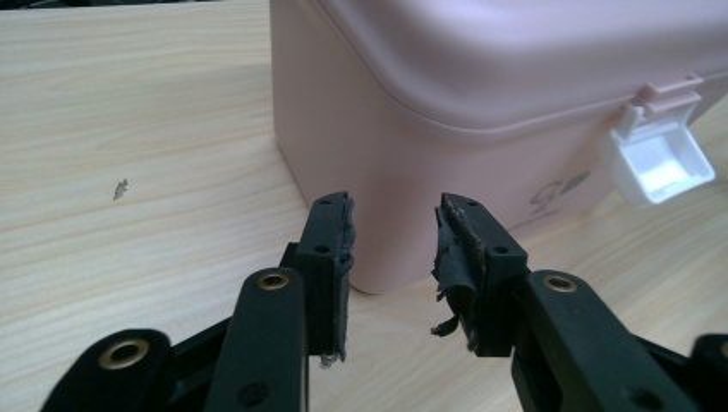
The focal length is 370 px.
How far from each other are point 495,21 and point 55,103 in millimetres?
282

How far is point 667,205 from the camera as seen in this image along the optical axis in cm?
29.8

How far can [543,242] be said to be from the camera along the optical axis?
0.250m

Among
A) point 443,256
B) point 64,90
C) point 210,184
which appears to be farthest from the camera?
point 64,90

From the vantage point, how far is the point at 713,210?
0.999 feet

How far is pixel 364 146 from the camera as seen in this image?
14.0 centimetres

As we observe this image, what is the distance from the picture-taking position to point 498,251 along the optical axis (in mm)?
78

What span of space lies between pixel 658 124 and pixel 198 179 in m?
0.236

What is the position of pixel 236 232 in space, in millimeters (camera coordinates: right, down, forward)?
(-73, 16, 214)

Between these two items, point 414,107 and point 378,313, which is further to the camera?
point 378,313

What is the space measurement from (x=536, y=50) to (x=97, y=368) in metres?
0.121

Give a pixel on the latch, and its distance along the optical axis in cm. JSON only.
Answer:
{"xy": [656, 158], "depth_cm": 14.7}

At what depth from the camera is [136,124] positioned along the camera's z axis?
0.820 feet

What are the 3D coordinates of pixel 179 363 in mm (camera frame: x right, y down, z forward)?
(-31, 27, 62)

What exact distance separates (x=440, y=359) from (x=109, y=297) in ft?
0.549

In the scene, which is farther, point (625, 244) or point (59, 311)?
point (625, 244)

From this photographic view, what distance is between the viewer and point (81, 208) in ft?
0.676

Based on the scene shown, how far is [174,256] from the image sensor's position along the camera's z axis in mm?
199
